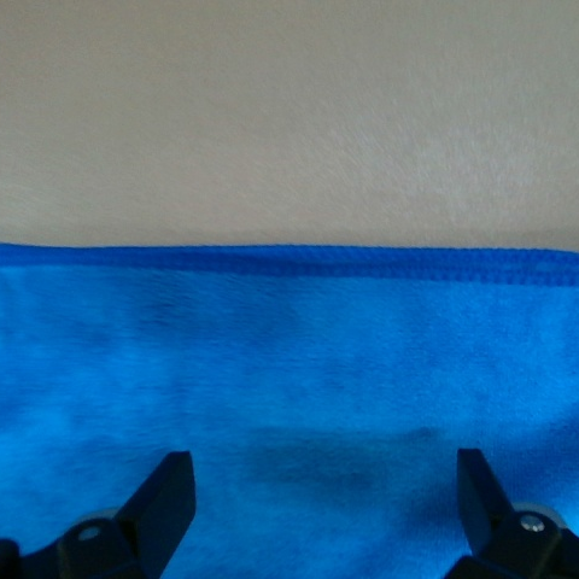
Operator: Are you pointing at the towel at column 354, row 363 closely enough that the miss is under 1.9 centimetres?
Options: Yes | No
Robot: No
